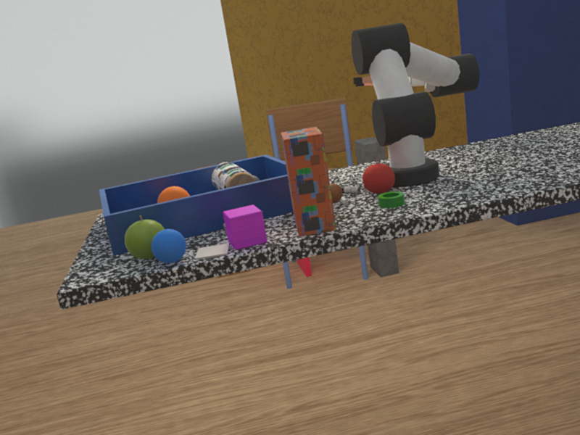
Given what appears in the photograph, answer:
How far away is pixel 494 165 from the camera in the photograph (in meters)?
1.29

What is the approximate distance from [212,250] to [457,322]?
5.213ft

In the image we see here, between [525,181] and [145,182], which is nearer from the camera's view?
[525,181]

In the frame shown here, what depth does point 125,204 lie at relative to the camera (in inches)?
53.16

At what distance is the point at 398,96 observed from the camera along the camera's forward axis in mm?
1231

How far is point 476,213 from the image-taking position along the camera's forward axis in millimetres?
1035

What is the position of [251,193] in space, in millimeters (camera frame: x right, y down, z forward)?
(-73, -45, 1141)

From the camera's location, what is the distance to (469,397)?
1.85m

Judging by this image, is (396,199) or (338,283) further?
(338,283)

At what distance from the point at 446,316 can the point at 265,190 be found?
4.897ft

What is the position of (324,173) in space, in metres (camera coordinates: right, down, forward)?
(0.058, -0.073, 0.989)

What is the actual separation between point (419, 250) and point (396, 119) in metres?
2.06

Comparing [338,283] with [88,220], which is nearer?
[338,283]

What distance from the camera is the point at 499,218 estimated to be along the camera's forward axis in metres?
3.47

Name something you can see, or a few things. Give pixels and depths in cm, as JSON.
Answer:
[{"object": "ball", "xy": [168, 246], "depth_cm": 95.3}, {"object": "tile", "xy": [212, 251], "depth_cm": 99.8}]

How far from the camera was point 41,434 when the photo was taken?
2.02 metres

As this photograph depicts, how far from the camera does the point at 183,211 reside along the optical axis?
1.10 meters

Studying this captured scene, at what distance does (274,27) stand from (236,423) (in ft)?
14.93
